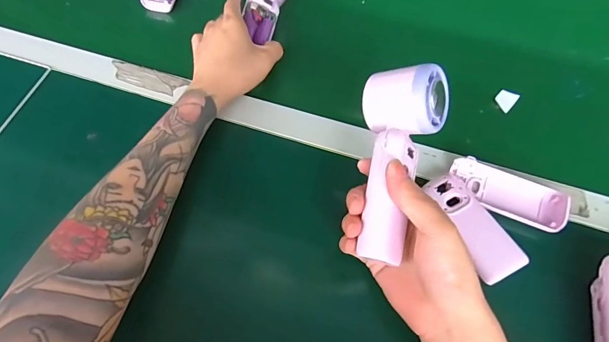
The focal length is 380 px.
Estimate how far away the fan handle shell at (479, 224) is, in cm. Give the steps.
Opposite edges: (445, 175), (509, 275)
Actual span ~ 11.1 cm
Span in pixels = sqrt((509 - 445)**2 + (275 - 175)**2) = 119 px
Distance = focal length * actual span / span in pixels = 380 * 11.1 / 119 = 35.4 cm
